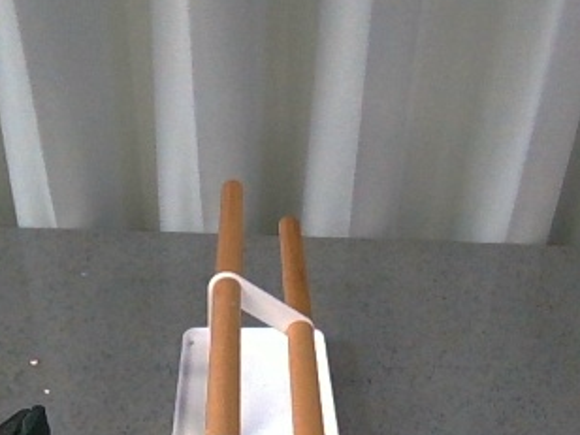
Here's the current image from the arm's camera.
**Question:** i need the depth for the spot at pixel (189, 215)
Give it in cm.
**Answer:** 73.6

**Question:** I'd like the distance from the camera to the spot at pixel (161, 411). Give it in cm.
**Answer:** 50.2

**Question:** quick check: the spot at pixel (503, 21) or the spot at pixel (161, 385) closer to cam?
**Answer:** spot at pixel (161, 385)

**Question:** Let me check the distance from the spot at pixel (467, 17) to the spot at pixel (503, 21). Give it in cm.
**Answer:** 3.1

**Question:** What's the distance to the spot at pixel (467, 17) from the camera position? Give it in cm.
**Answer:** 67.3

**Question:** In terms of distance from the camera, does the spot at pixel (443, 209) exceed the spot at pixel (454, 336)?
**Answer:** yep

